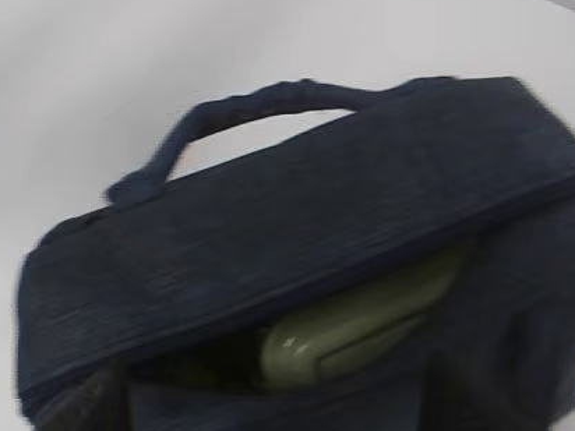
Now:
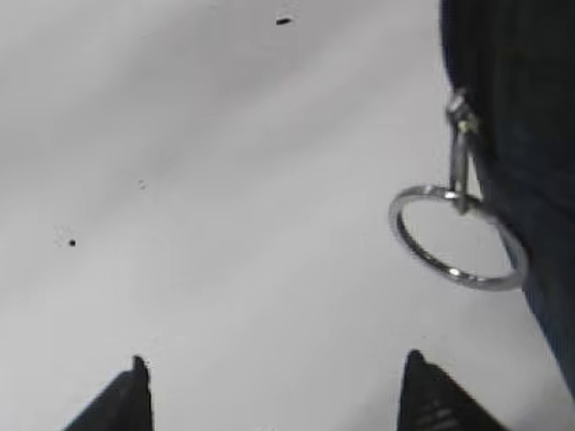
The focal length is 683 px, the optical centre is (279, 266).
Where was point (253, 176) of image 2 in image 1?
[7, 341]
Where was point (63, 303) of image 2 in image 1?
out of view
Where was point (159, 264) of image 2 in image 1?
out of view
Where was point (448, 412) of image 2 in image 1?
on the gripper
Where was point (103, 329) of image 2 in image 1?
out of view
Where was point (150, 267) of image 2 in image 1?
out of view
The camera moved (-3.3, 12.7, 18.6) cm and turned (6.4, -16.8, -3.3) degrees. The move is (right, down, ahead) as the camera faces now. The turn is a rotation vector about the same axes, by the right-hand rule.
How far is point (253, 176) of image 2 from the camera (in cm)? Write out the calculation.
In image 1: (7, 341)
Lens distortion: small
Corrected for the turn = (7, 341) rotated by (-6.4, 16.8, 3.3) degrees = (212, 402)
Disparity in y = 402 - 176 = 226 px
Pixels from centre = 402 - 266 = 136 px
Depth = (focal length * move down - pixels from centre * move ahead) / disparity = (683 * 12.7 - 136 * 18.6) / 226 = (8674.1 - 2529.6) / 226 = 6144.5 / 226 = 27.2 cm
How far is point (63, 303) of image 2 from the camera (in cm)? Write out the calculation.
In image 1: out of view, so can't triangulate
Depth ≈ 26.3 cm
